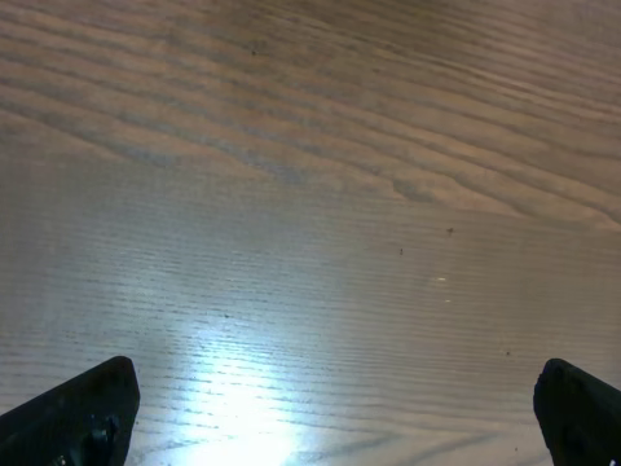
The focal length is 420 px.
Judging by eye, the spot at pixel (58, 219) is 25.5 cm from the camera.
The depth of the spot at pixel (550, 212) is 29.8 cm.
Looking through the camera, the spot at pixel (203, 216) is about 26.6 cm away.
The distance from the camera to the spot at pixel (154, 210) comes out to 26.1 cm.
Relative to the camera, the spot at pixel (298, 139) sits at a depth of 26.4 cm.
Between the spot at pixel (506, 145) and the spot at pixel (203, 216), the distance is 20.9 cm.
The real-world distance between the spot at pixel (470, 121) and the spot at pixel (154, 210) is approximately 21.2 cm.
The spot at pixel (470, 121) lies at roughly 27.6 cm from the camera.
